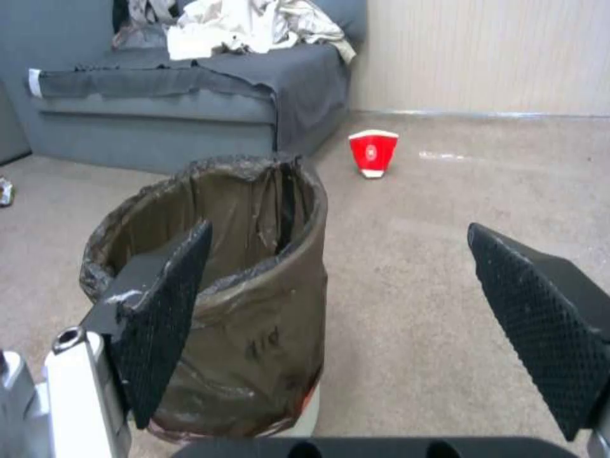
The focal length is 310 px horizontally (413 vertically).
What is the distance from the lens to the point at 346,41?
1261mm

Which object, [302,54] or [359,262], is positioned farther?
[302,54]

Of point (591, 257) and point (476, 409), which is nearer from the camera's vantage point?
point (476, 409)

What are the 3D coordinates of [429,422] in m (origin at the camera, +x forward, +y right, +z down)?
(0.419, 0.166, 0.187)

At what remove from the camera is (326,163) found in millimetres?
1120

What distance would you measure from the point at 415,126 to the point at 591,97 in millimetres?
652

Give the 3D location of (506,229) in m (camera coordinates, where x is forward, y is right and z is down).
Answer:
(0.747, 0.481, -0.012)

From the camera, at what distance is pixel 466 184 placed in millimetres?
921

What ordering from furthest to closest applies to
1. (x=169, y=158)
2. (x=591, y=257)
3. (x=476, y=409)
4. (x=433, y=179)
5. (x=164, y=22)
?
1. (x=164, y=22)
2. (x=169, y=158)
3. (x=433, y=179)
4. (x=591, y=257)
5. (x=476, y=409)

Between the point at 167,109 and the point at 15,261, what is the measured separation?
0.53 meters

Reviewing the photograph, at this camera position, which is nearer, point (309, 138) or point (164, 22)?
point (309, 138)

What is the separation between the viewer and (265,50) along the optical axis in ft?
3.68

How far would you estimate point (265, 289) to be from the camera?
26.9cm

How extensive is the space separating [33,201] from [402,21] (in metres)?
1.54

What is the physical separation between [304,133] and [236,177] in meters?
0.65

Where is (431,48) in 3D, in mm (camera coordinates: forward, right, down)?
(1331, 540, -604)

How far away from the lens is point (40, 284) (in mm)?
749

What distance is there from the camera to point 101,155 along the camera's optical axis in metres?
1.30

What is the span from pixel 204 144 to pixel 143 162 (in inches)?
13.39

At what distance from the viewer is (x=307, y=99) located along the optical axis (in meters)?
1.00

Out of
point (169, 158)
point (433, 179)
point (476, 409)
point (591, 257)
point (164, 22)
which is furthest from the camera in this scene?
point (164, 22)

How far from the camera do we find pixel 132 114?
1103 mm

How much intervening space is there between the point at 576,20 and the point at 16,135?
2428 mm
